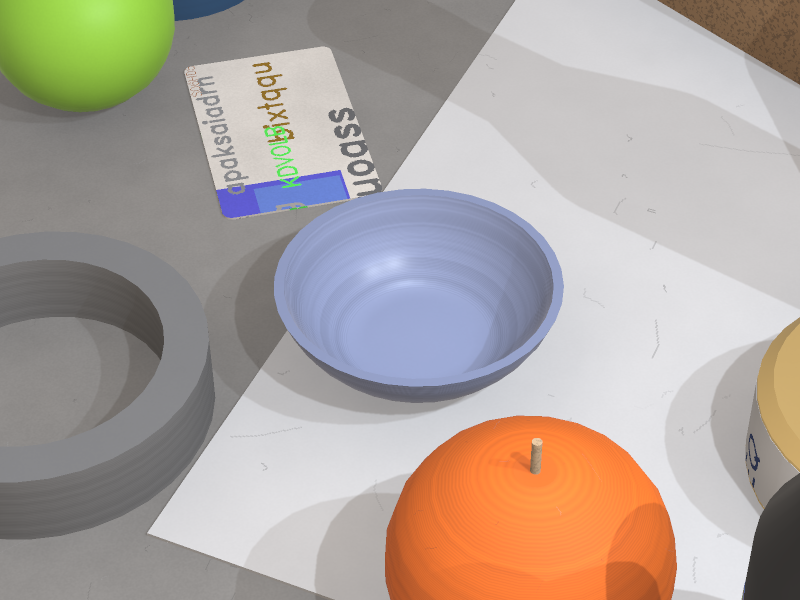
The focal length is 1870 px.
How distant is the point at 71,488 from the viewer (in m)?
0.507

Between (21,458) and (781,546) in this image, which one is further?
(21,458)

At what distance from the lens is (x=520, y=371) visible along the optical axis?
56.1 cm

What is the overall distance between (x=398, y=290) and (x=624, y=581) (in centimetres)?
16.8

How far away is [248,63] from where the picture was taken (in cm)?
67.5

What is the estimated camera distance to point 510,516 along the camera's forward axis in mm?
436

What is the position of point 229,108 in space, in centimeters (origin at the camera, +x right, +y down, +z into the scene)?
(-6.0, -6.7, 65.6)

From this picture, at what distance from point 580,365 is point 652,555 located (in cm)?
12.6

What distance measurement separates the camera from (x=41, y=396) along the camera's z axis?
1.826 ft

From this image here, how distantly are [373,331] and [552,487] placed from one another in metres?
0.140

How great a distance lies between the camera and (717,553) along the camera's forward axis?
51.0 cm

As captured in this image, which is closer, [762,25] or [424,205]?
[424,205]

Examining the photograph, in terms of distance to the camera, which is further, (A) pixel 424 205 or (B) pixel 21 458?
(A) pixel 424 205

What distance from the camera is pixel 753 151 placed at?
0.636 metres

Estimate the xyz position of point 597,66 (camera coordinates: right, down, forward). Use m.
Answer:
(0.071, -0.084, 0.672)

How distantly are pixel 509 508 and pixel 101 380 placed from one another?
0.561ft

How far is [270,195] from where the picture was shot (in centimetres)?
62.2
